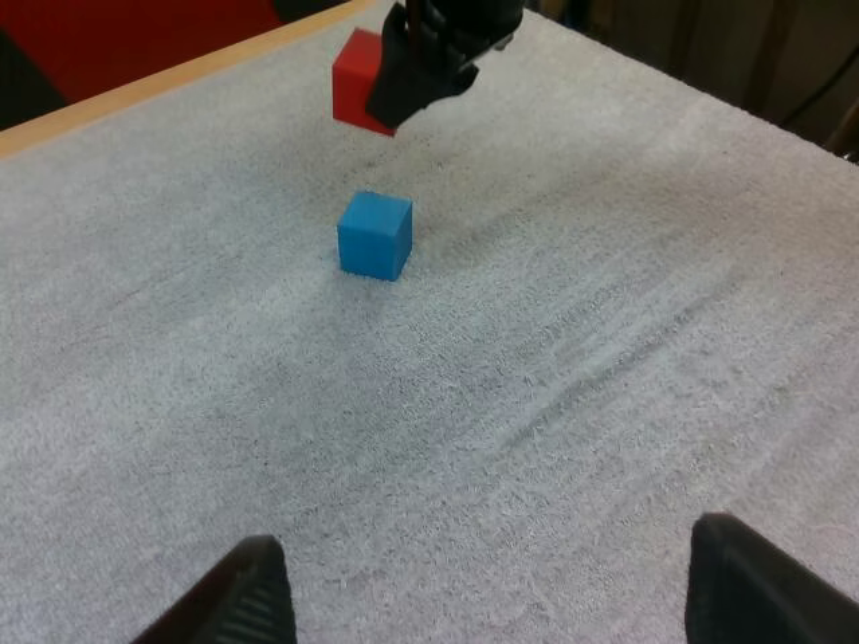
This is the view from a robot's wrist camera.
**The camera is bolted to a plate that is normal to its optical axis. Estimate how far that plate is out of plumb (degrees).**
46

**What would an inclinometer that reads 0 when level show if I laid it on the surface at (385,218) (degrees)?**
3

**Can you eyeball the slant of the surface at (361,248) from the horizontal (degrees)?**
89

